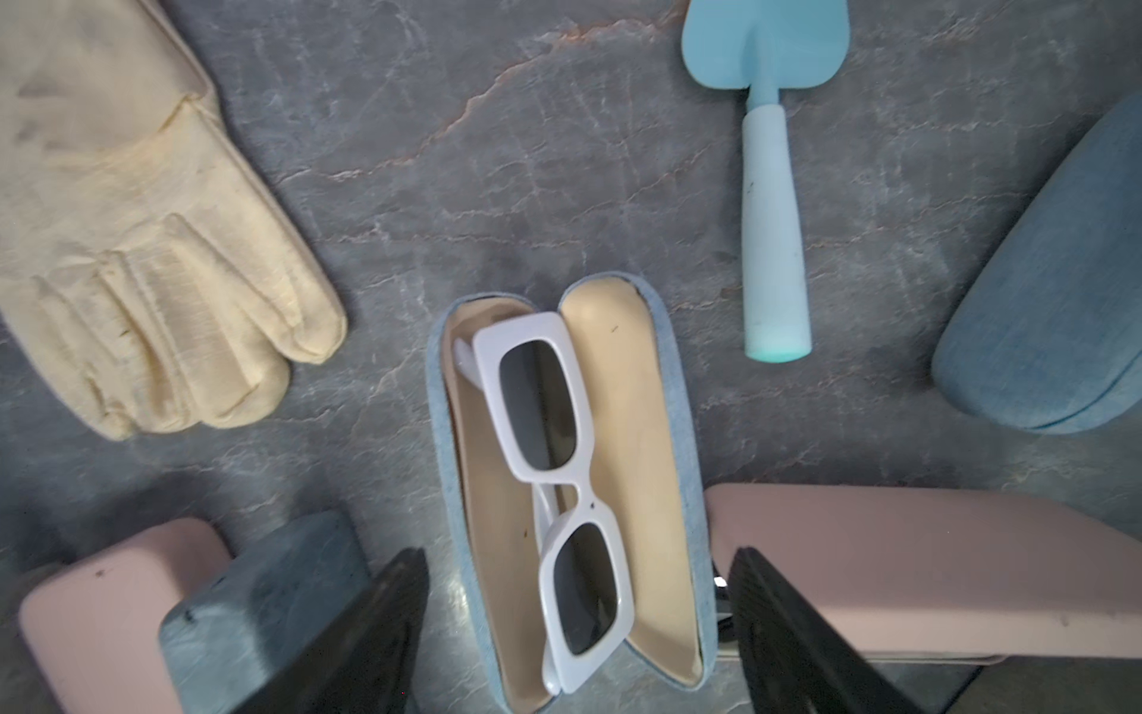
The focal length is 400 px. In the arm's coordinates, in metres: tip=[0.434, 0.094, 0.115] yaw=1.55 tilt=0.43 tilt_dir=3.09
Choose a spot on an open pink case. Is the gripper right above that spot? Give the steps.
Open pink case: pixel (926, 569)
Where the gripper would land: (572, 473)
Offset right in the picture ≈ 0.115 m
Offset up in the picture ≈ -0.017 m
Picture right, in the arm's axes = (cos(yaw), sin(yaw)) = (cos(1.55), sin(1.55)) = (0.021, 1.000)
Picture up, in the arm's axes = (-sin(yaw), cos(yaw)) = (-1.000, 0.021)
Move = offset right × picture right + offset up × picture up = 0.115 × (0.021, 1.000) + (-0.017) × (-1.000, 0.021) = (0.019, 0.115) m
Target = tip + move = (0.434, 0.094) + (0.019, 0.115) = (0.453, 0.209) m
Distance to move = √(0.019² + 0.115²) = 0.117 m
Lined up (within 0.02 m)? 0.117 ≥ 0.02, so no
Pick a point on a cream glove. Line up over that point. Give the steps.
Cream glove: pixel (141, 259)
Where the gripper would land: (572, 473)
Offset right in the picture ≈ -0.194 m
Offset up in the picture ≈ 0.084 m
Picture right, in the arm's axes = (cos(yaw), sin(yaw)) = (cos(1.55), sin(1.55)) = (0.021, 1.000)
Picture up, in the arm's axes = (-sin(yaw), cos(yaw)) = (-1.000, 0.021)
Move = offset right × picture right + offset up × picture up = -0.194 × (0.021, 1.000) + 0.084 × (-1.000, 0.021) = (-0.088, -0.192) m
Target = tip + move = (0.434, 0.094) + (-0.088, -0.192) = (0.346, -0.098) m
Distance to move = √((-0.088)² + (-0.192)²) = 0.211 m
Lined up before the move (within 0.02 m)? 0.211 ≥ 0.02, so no
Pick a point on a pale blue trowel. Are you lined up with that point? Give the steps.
Pale blue trowel: pixel (772, 216)
Where the gripper would land: (572, 473)
Offset right in the picture ≈ 0.084 m
Offset up in the picture ≈ 0.101 m
Picture right, in the arm's axes = (cos(yaw), sin(yaw)) = (cos(1.55), sin(1.55)) = (0.021, 1.000)
Picture up, in the arm's axes = (-sin(yaw), cos(yaw)) = (-1.000, 0.021)
Move = offset right × picture right + offset up × picture up = 0.084 × (0.021, 1.000) + 0.101 × (-1.000, 0.021) = (-0.099, 0.086) m
Target = tip + move = (0.434, 0.094) + (-0.099, 0.086) = (0.335, 0.180) m
Distance to move = √((-0.099)² + 0.086²) = 0.131 m
Lined up (within 0.02 m)? 0.131 ≥ 0.02, so no
